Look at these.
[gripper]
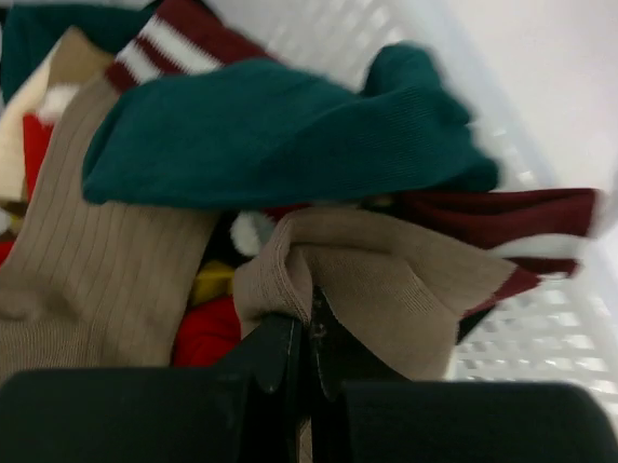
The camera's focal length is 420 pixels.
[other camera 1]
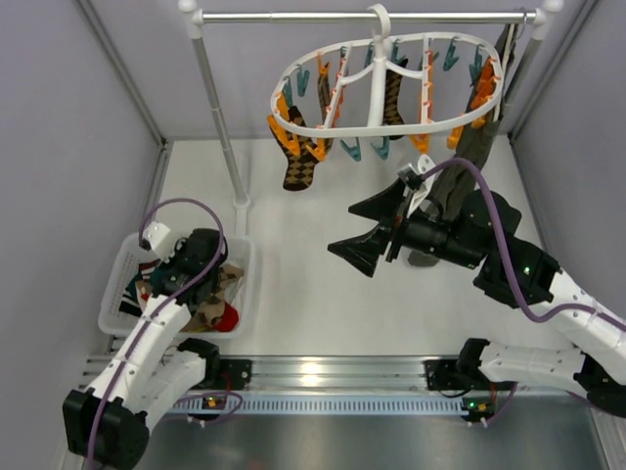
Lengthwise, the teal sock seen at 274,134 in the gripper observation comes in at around 131 mm.
